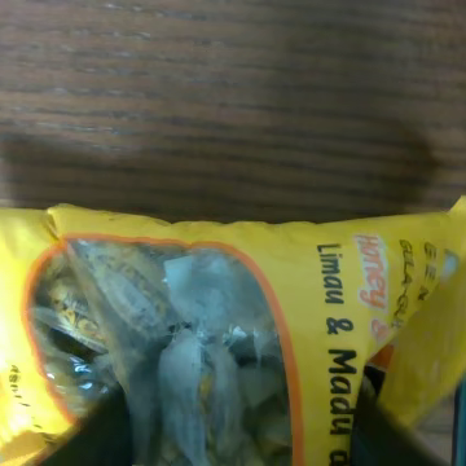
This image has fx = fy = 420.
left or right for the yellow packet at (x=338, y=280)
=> right
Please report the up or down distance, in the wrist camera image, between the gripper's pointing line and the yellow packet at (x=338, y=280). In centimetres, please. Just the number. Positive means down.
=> -3.2
